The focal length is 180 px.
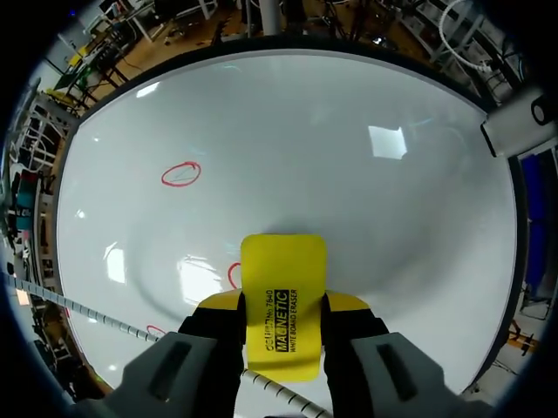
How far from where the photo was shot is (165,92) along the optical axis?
151mm

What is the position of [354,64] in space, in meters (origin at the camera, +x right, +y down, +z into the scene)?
(0.079, -0.165, 0.143)

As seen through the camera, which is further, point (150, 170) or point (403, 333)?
point (150, 170)

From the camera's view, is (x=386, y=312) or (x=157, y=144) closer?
(x=386, y=312)

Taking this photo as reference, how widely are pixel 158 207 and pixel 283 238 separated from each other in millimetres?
118

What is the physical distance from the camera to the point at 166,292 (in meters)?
0.126

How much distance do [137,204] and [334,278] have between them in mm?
187

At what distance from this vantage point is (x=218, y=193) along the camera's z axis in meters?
0.133

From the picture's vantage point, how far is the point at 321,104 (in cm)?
13.8

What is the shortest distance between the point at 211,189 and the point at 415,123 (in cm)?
20.1

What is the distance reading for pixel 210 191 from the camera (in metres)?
0.133

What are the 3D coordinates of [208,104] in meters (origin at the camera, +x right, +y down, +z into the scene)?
(-0.071, -0.104, 0.144)

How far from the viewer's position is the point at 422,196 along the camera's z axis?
0.409 ft

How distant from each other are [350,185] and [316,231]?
0.139ft

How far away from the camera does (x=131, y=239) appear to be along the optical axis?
133 millimetres

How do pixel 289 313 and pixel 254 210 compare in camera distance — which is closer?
pixel 289 313

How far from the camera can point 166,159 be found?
0.457ft

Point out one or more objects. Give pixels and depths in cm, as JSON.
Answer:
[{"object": "yellow eraser", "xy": [283, 262], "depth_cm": 9.4}, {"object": "whiteboard", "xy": [392, 226], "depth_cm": 12.4}]
